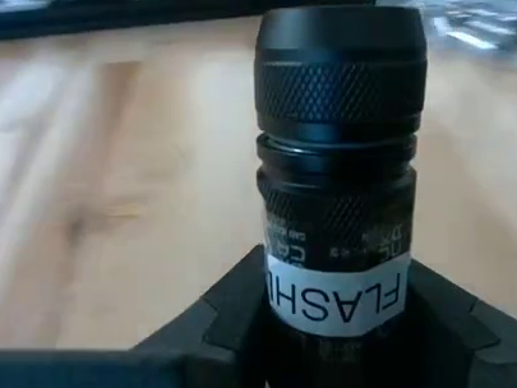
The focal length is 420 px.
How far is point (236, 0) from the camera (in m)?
0.34
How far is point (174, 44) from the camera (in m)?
0.32
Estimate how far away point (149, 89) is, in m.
0.27
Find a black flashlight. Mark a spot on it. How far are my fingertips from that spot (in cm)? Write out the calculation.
Where the fingertips would meet: at (322, 261), depth ≈ 11.0 cm
Black flashlight: at (341, 175), depth ≈ 6.3 cm
Ahead = object depth - fingertip depth = 6.3 - 11.0 = -4.7 cm
Right of the fingertips ≈ -0.1 cm
Down from the fingertips ≈ -2.1 cm
Distance = √(ahead² + right² + down²) = √((-4.7)² + (-0.1)² + (-2.1)²) = 5.1 cm
